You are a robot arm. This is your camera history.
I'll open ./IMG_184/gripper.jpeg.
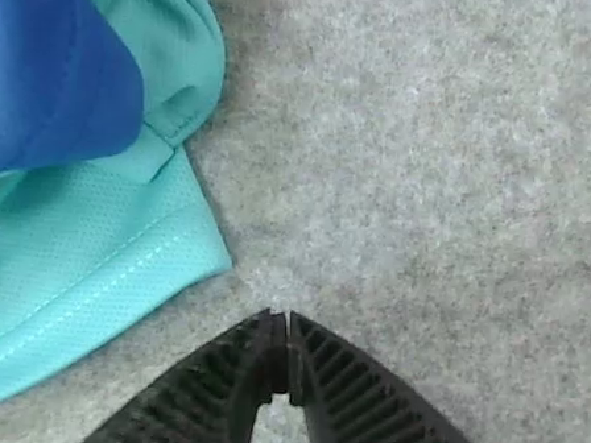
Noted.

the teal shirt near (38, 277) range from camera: 6.5 in
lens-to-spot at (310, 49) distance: 7.1 in
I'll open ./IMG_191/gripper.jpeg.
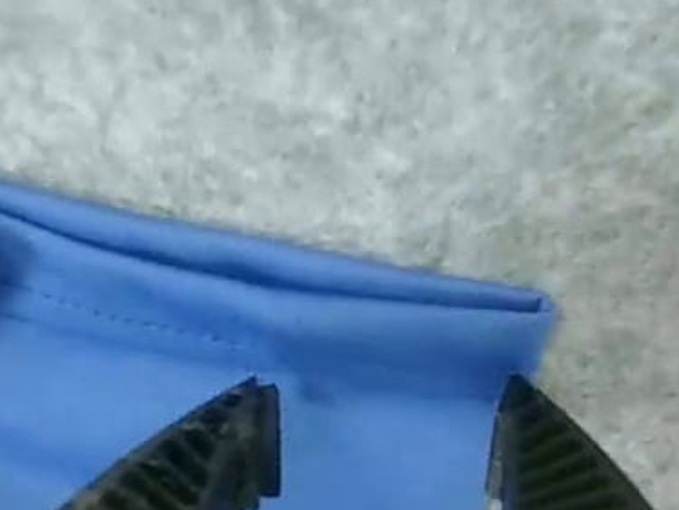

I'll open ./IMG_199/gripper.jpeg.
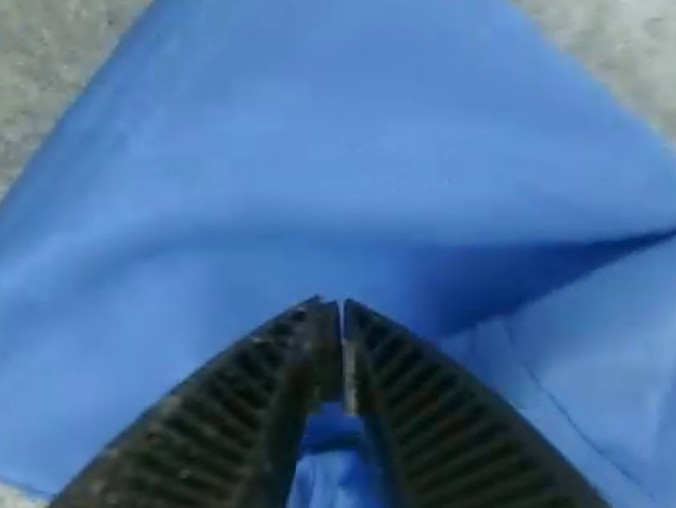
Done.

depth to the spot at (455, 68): 5.8 in
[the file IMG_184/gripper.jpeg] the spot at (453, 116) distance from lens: 6.9 in
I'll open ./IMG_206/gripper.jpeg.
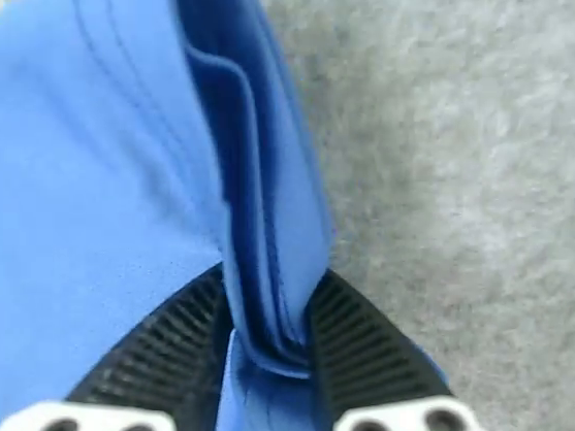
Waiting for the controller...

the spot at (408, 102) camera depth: 4.9 in
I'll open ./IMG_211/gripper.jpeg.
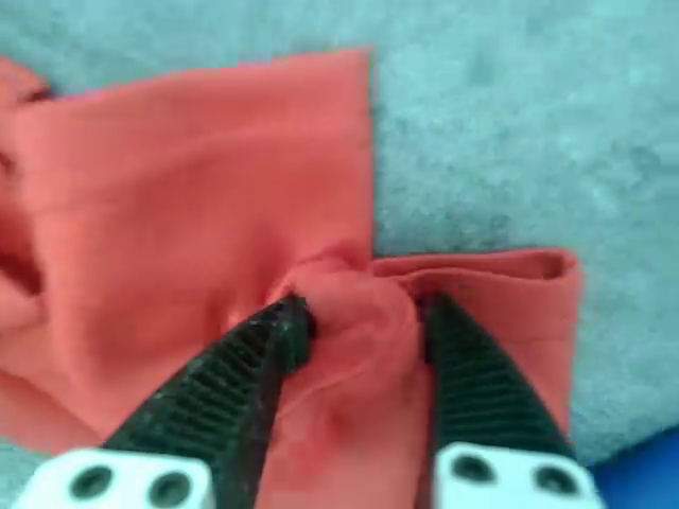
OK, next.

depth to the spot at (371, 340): 4.4 in
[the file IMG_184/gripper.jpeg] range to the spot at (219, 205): 7.0 in
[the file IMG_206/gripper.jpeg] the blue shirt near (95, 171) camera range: 5.4 in
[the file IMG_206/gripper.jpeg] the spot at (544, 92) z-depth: 4.8 in
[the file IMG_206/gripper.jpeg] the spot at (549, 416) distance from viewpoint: 6.4 in
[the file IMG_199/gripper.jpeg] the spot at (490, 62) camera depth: 5.8 in
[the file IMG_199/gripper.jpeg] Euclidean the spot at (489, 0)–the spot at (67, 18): 3.4 in
